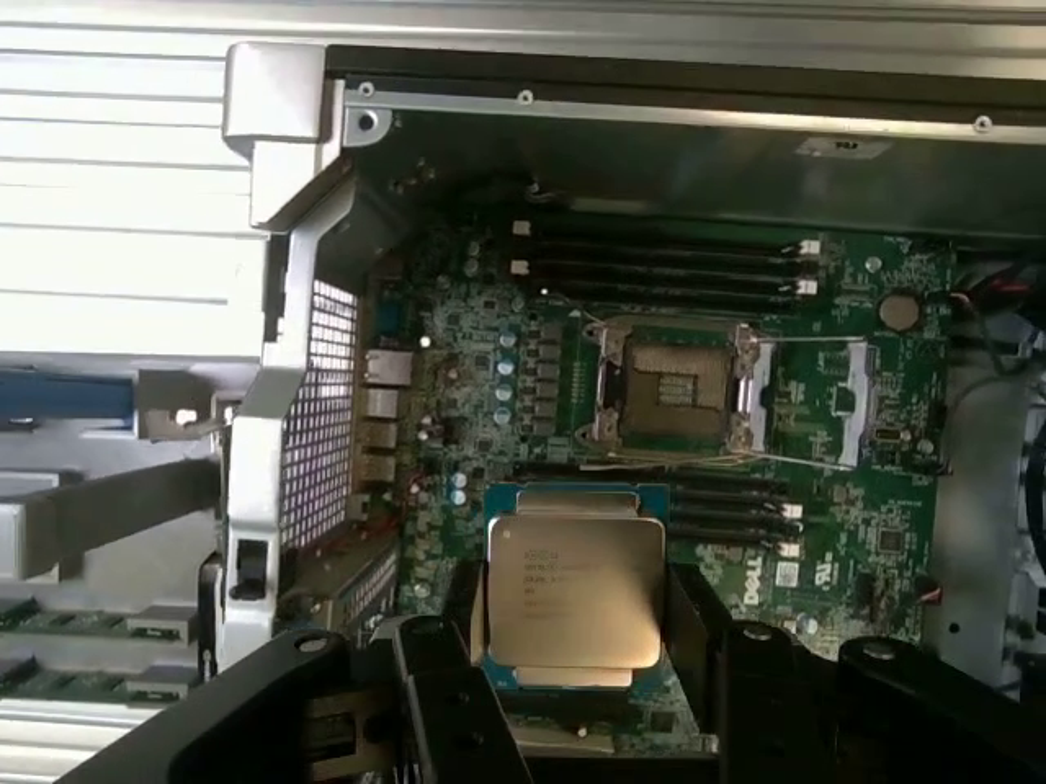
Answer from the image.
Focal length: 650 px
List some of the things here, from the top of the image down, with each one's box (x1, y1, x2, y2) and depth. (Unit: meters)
green computer motherboard: [361, 212, 953, 657], 0.347 m
green circuit board: [368, 216, 953, 657], 0.353 m
black RAM slot: [525, 222, 799, 260], 0.345 m
black RAM slot: [513, 242, 812, 276], 0.345 m
black RAM slot: [530, 261, 796, 296], 0.347 m
black RAM slot: [548, 281, 794, 315], 0.346 m
blue plastic part: [376, 301, 402, 338], 0.348 m
silver CPU socket: [579, 315, 735, 457], 0.349 m
blue plastic part: [0, 369, 134, 421], 0.280 m
gray metal bar: [0, 459, 221, 580], 0.247 m
black RAM slot: [513, 462, 789, 503], 0.346 m
black RAM slot: [672, 483, 788, 506], 0.348 m
black RAM slot: [670, 503, 789, 529], 0.347 m
black RAM slot: [667, 524, 788, 549], 0.347 m
green circuit board: [0, 599, 180, 644], 0.367 m
green circuit board: [0, 668, 178, 707], 0.371 m

